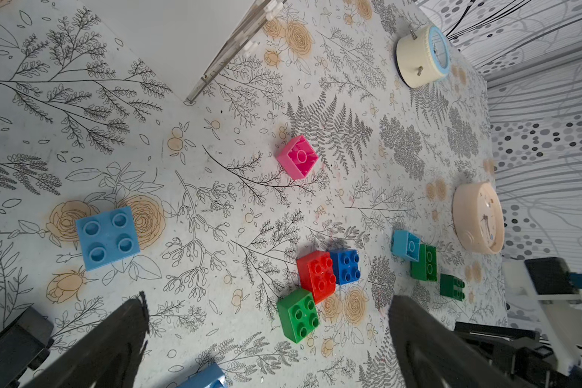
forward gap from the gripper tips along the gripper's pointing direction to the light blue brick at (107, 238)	6.7 cm
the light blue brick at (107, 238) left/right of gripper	Left
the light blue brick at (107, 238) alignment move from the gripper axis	Left: 10.3 cm and down: 2.9 cm
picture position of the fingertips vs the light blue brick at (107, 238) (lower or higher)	Lower
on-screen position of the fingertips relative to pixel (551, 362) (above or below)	Above
